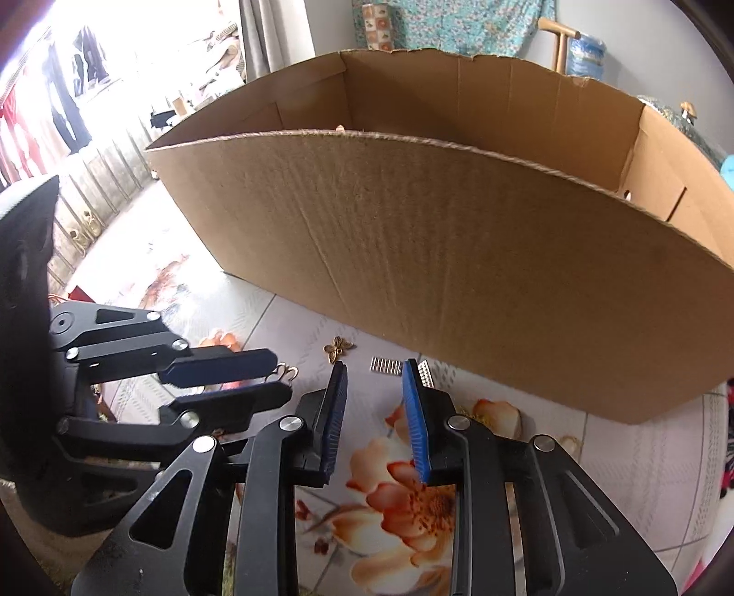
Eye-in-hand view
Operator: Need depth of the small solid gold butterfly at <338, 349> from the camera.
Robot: 155 millimetres
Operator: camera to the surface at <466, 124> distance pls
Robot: 208 millimetres
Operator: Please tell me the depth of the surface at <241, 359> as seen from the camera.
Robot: 124 millimetres
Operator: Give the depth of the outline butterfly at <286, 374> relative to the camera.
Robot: 150 millimetres
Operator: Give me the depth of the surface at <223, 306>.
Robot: 184 millimetres
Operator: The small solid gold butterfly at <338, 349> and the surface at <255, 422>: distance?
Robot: 63 millimetres
